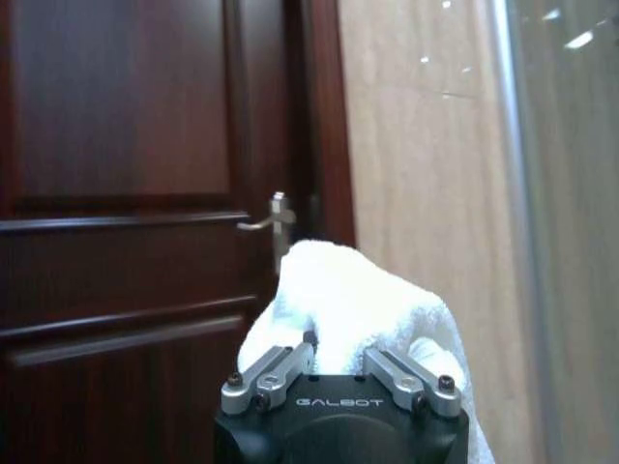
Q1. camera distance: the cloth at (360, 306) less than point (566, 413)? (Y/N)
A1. Y

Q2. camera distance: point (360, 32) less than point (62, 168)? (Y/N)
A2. N

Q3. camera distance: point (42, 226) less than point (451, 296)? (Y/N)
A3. Y

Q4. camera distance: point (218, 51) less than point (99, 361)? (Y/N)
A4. N

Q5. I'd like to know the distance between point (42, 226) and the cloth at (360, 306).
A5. 65.9 cm

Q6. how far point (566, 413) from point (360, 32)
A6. 86.2 cm

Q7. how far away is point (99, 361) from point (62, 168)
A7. 28.4 cm

